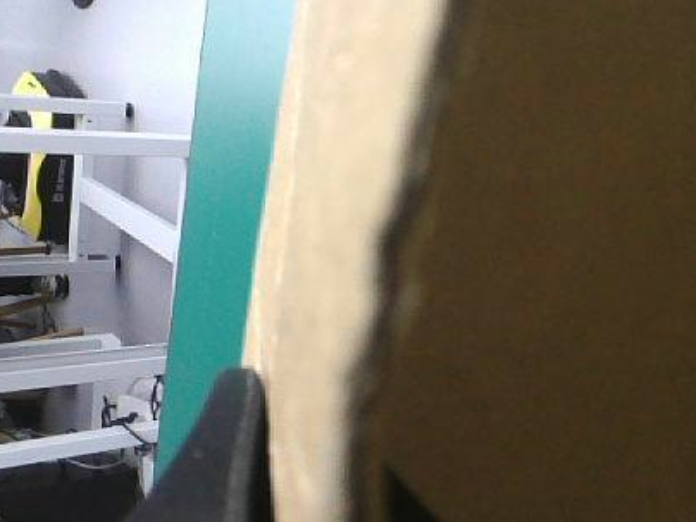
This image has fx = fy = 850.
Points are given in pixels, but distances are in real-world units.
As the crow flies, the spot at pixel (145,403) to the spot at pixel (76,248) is four feet.
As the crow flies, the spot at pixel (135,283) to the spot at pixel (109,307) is one foot.
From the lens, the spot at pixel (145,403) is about nine feet away.
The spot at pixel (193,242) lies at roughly two feet from the camera.
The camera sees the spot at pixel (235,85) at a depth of two feet.
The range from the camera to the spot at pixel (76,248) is twelve feet.
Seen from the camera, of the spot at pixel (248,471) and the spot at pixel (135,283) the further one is the spot at pixel (135,283).
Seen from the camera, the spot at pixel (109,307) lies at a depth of twelve feet.
